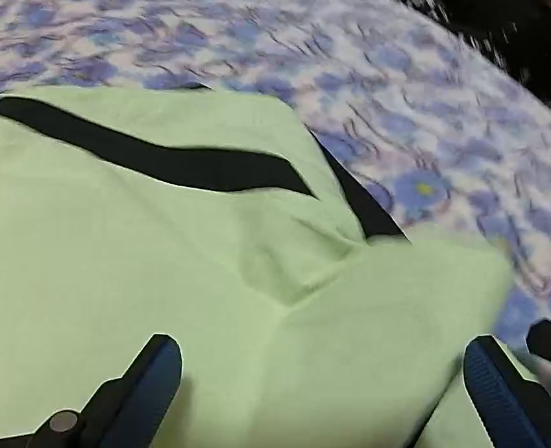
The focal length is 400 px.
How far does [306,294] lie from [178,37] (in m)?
0.350

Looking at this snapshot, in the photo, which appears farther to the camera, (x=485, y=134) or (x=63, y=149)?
(x=485, y=134)

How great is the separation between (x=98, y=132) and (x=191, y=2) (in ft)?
1.121

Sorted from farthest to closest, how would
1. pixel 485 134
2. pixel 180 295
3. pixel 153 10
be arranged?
pixel 153 10, pixel 485 134, pixel 180 295

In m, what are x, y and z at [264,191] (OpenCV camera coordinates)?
(-0.006, -0.017, 0.211)

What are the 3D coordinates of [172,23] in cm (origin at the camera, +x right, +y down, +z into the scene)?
(-12.6, -23.6, 42.1)

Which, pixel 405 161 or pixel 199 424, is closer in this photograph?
pixel 199 424

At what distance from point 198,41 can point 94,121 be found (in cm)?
21.6

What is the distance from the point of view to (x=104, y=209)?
18.8cm

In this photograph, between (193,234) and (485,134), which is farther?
(485,134)

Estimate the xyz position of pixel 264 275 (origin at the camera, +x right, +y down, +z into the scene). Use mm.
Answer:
(-5, 23, 181)

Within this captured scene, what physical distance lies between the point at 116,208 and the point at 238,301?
7.9cm

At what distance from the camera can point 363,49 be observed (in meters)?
0.437

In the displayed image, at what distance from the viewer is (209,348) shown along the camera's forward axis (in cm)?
15.6

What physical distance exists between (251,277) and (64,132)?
14.8cm

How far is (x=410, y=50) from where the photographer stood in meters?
0.453

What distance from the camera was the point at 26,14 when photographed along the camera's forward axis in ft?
1.357

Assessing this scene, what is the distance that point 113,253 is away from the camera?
0.175 metres

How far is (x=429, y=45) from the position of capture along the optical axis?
469mm

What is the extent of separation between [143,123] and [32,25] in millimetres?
334

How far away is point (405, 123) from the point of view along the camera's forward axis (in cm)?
34.6

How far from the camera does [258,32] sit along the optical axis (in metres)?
0.434

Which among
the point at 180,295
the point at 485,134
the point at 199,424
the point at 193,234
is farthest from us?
the point at 485,134
